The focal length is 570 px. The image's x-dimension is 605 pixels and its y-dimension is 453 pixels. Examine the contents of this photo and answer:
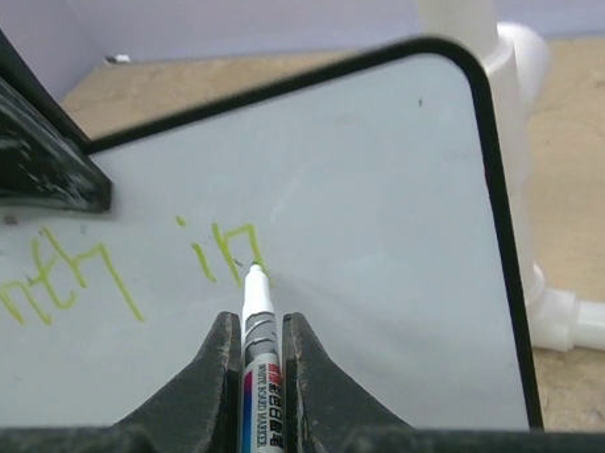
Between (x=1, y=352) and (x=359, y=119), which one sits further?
(x=1, y=352)

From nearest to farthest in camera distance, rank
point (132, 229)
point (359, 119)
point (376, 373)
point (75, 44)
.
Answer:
1. point (359, 119)
2. point (132, 229)
3. point (376, 373)
4. point (75, 44)

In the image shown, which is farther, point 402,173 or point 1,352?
point 1,352

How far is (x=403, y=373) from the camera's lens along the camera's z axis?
0.238 m

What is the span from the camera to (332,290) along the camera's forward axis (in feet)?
0.733

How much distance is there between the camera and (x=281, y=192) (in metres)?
0.207

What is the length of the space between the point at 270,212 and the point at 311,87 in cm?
4.7

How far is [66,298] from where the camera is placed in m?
0.236

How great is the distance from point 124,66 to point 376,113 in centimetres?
73.0

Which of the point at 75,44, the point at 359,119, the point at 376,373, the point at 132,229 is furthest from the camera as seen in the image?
the point at 75,44

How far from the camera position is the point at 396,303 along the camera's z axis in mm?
224

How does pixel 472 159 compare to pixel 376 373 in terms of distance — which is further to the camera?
pixel 376 373

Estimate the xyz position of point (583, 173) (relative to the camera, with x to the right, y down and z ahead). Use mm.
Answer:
(196, -37, 413)

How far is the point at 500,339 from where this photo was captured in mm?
225

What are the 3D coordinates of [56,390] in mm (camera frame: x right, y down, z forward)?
(-116, 77, 259)

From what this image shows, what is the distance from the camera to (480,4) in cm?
20.2

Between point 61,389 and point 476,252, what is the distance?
0.195 metres

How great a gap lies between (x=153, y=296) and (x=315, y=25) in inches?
20.84

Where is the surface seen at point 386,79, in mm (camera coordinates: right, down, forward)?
(27, -46, 188)

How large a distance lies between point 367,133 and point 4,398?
0.696 ft

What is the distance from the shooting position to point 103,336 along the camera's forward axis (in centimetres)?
24.3

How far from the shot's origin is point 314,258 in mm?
218

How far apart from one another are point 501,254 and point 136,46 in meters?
0.773
